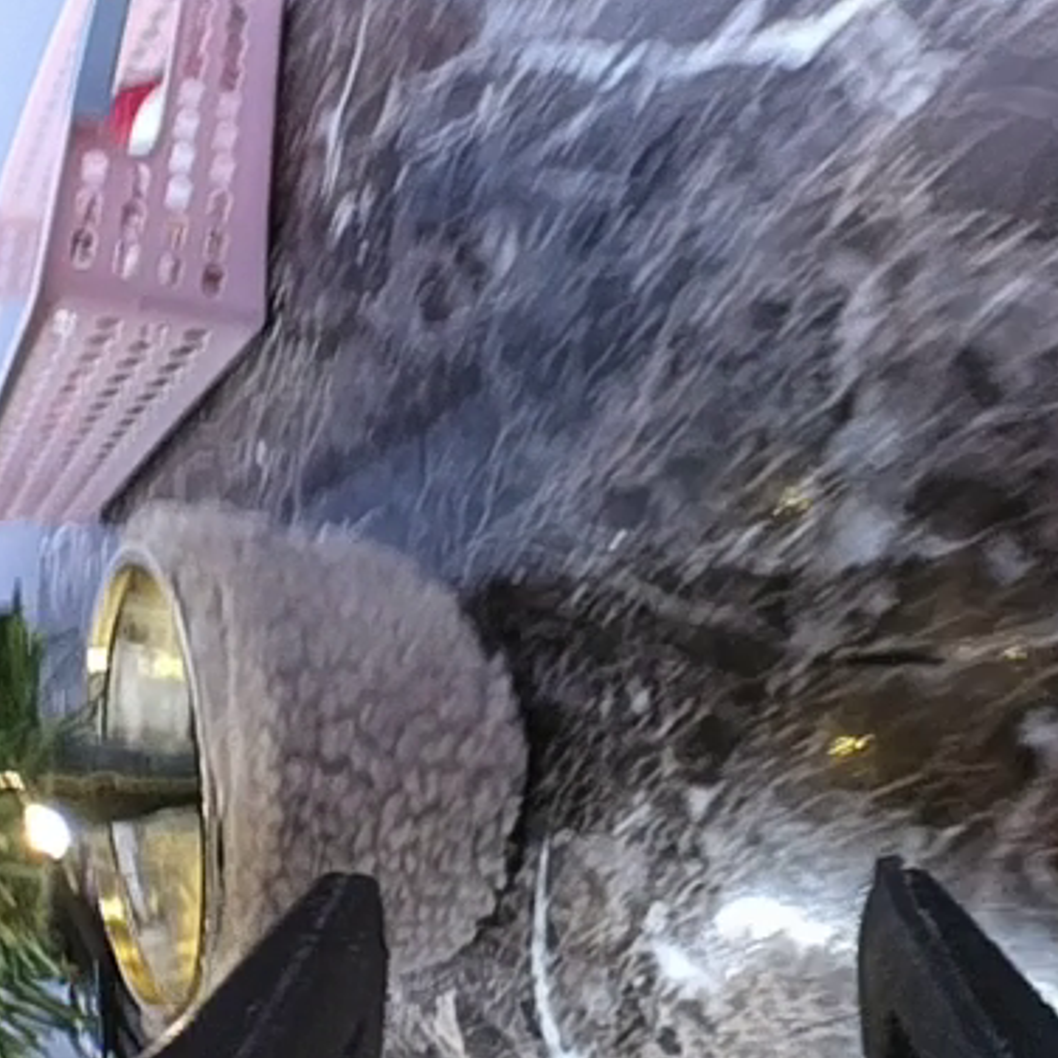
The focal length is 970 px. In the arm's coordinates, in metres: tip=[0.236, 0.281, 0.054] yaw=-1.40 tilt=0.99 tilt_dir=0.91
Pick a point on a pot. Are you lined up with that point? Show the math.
Pot: pixel (322, 741)
Going straight down, the gripper lands at: (862, 848)
Gap right in the picture: about -0.068 m
Gap up in the picture: about 0.014 m
Picture right, in the arm's axes = (cos(yaw), sin(yaw)) = (cos(-1.40), sin(-1.40)) = (0.170, -0.985)
Picture up, in the arm's axes = (-sin(yaw), cos(yaw)) = (0.985, 0.170)
Move = gap right * picture right + gap up * picture up = -0.068 * (0.170, -0.985) + 0.014 * (0.985, 0.170) = (0.002, 0.069) m
Goal = tip + move = (0.236, 0.281) + (0.002, 0.069) = (0.238, 0.350) m
Length of the move = sqrt(0.002^2 + 0.069^2) = 0.069 m
Lined up (within 0.02 m)? 0.069 >= 0.02, so no
